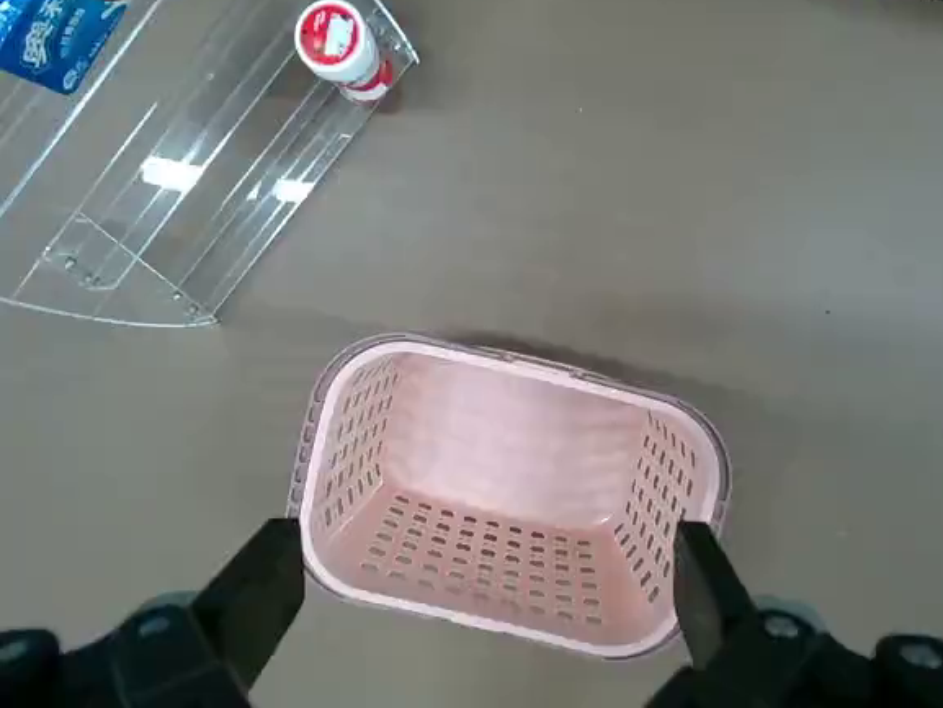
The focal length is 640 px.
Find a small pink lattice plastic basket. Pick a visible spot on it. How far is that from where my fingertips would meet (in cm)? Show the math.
Where the fingertips would meet: pixel (492, 530), depth ≈ 15.6 cm
Small pink lattice plastic basket: pixel (499, 491), depth ≈ 61.2 cm
Ahead = object depth − fingertip depth = 61.2 − 15.6 = 45.6 cm
Right of the fingertips ≈ -1.7 cm
Down from the fingertips ≈ 11.0 cm
Total distance = √(ahead² + right² + down²) = √(45.6² + (-1.7)² + 11.0²) = 46.9 cm
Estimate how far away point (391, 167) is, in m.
0.593
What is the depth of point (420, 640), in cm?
63.8
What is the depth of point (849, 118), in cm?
58.8
